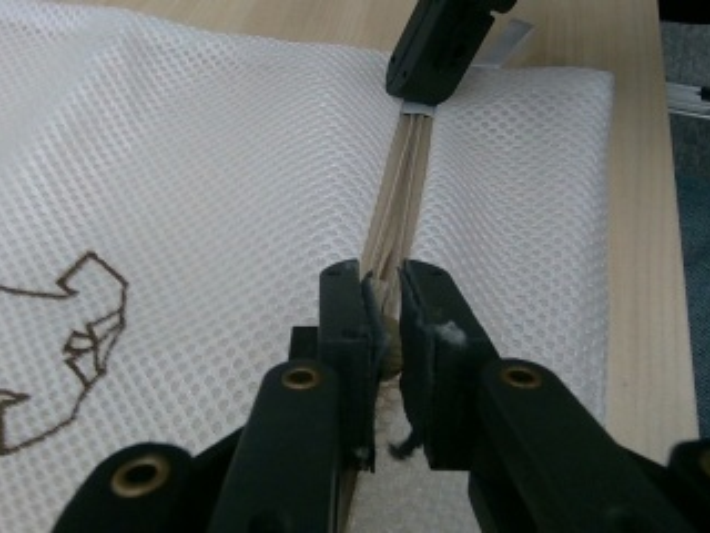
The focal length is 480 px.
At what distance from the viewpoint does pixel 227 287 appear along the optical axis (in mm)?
160

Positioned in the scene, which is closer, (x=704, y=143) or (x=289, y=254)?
(x=289, y=254)

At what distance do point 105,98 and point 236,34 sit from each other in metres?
0.066

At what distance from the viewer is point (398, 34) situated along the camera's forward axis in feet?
0.737

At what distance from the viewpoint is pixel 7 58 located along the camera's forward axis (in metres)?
0.206

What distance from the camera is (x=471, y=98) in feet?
0.633

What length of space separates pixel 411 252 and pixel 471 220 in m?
0.025

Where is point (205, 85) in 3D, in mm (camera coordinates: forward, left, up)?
(202, 63, 77)

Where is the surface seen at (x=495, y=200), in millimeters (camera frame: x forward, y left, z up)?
(174, -50, 23)

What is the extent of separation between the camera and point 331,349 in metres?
0.080

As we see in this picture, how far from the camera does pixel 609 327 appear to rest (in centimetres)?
15.9

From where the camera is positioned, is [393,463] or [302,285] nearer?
[393,463]

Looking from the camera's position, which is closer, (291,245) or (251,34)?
(291,245)

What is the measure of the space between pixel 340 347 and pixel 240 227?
10.2 centimetres

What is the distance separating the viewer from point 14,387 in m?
0.141

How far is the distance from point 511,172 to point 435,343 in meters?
0.117

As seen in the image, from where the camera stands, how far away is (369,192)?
0.180m
